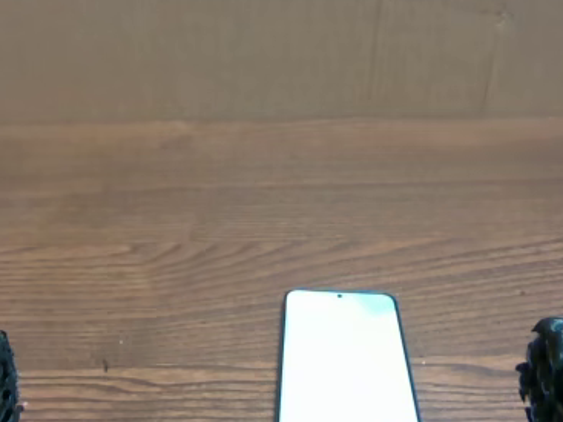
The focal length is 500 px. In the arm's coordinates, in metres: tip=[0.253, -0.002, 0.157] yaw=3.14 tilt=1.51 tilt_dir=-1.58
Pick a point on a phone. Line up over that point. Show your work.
Phone: pixel (347, 375)
Spot straight below the gripper: below the image
Gap right in the image: about 0.055 m
Gap up in the image: about 0.126 m
Image right, in the arm's axes = (cos(yaw), sin(yaw)) = (cos(3.14), sin(3.14)) = (-1.000, 0.002)
Image up, in the arm's axes = (-sin(yaw), cos(yaw)) = (-0.002, -1.000)
Move = gap right * image right + gap up * image up = 0.055 * (-1.000, 0.002) + 0.126 * (-0.002, -1.000) = (-0.055, -0.126) m
Goal = tip + move = (0.253, -0.002) + (-0.055, -0.126) = (0.198, -0.128) m
Distance to move = sqrt((-0.055)^2 + (-0.126)^2) = 0.137 m
Lined up before moving (within 0.02 m)? 0.137 >= 0.02, so no
